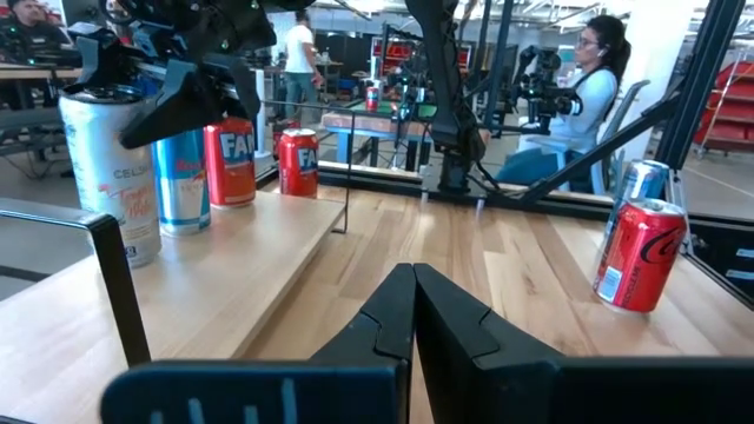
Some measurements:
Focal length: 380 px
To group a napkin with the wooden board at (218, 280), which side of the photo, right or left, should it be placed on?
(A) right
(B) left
(B) left
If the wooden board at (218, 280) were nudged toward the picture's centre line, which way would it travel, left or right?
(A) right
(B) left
(A) right
